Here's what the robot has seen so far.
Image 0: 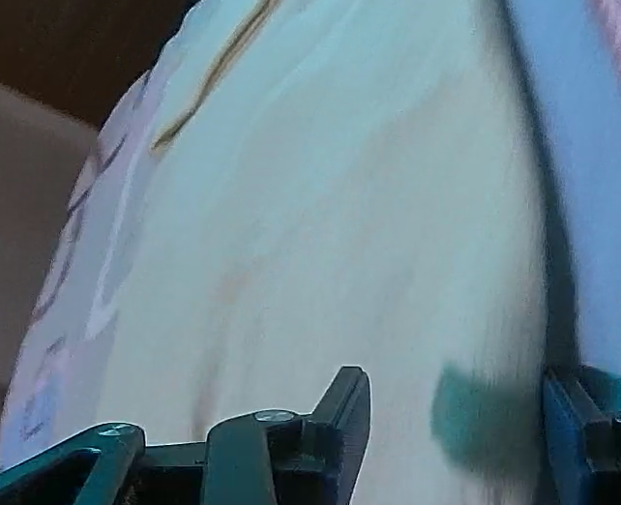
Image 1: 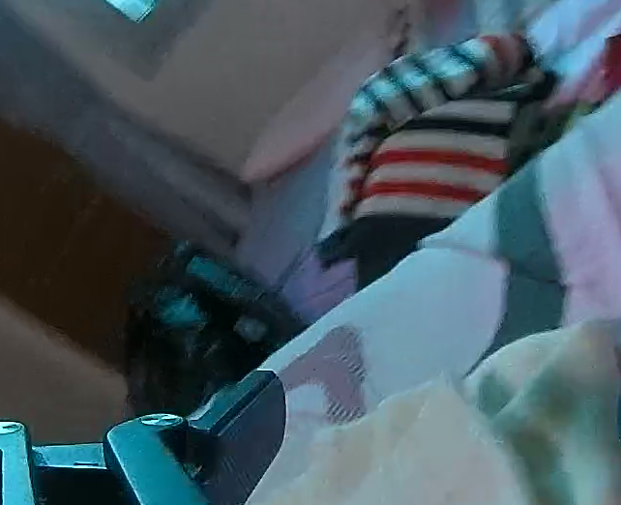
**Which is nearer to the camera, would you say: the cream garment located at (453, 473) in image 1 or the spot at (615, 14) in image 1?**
The cream garment located at (453, 473) in image 1.

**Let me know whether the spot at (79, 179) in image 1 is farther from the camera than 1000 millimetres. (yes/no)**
Yes.

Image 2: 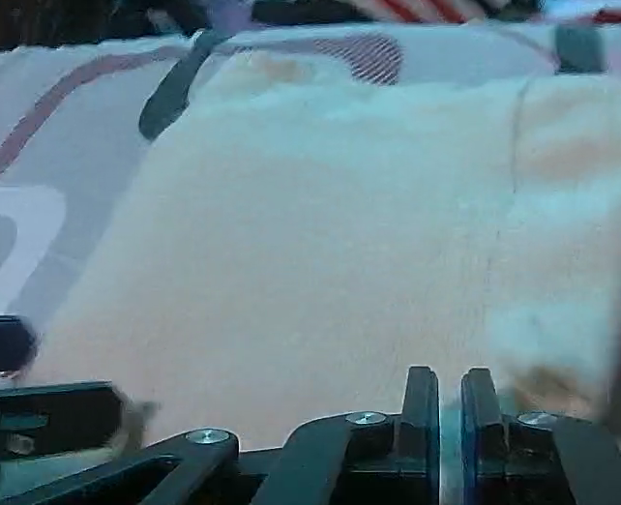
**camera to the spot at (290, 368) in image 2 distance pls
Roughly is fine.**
193 millimetres.

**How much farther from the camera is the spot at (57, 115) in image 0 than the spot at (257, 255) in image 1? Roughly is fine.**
1379 millimetres.

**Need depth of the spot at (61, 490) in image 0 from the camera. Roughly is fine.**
86 millimetres.

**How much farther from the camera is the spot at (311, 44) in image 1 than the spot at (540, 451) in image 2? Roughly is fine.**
1783 millimetres.

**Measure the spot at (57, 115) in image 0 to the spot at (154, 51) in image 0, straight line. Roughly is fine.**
615 millimetres.

